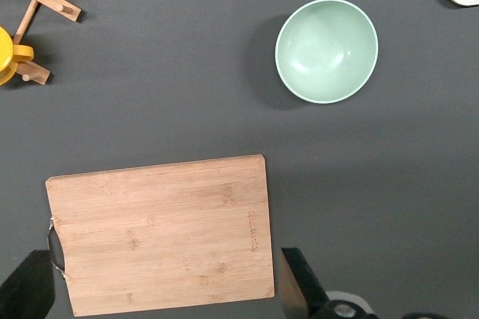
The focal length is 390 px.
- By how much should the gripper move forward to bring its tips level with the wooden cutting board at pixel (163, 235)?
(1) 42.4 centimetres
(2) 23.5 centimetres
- 1
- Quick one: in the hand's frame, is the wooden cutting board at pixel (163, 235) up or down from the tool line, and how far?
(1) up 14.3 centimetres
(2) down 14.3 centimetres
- 2
